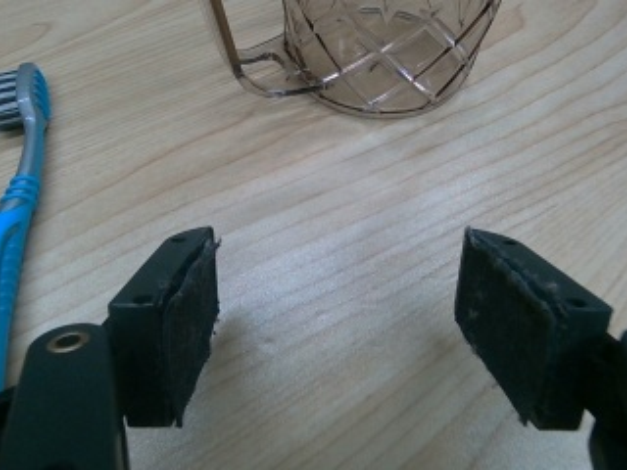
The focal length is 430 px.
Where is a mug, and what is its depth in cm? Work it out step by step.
Pixel: (379, 53)
Edges: (226, 58), (473, 58)
Size in pixels = 473 − 226 = 247 px
Physical size ≈ 8.1 cm
Distance from the camera = focal length × physical size / size in pixels = 430 × 8.1 / 247 = 14.1 cm
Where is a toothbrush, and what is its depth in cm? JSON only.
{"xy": [16, 94], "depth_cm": 14.0}
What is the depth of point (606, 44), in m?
0.176
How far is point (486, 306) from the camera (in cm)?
8.3
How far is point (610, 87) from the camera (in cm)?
16.2
